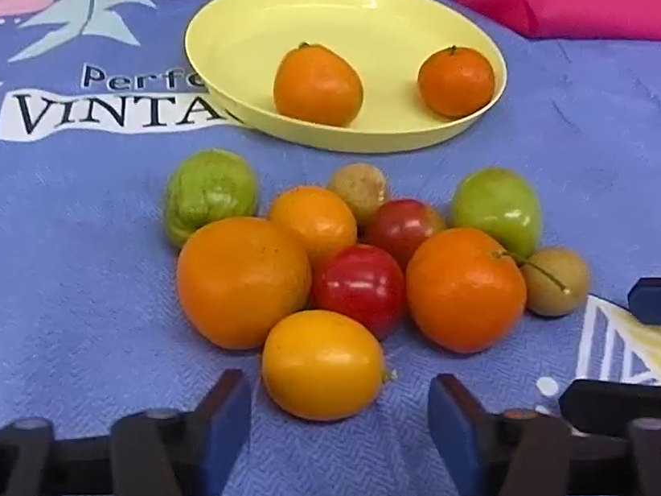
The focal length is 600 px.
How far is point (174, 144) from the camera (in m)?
0.27
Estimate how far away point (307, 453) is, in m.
0.17
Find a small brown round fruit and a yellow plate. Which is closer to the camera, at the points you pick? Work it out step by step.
Small brown round fruit: pixel (558, 278), depth: about 20.3 cm
Yellow plate: pixel (384, 31), depth: about 38.5 cm
Depths: 20.3 < 38.5
Answer: small brown round fruit
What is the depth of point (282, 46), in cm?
35.0
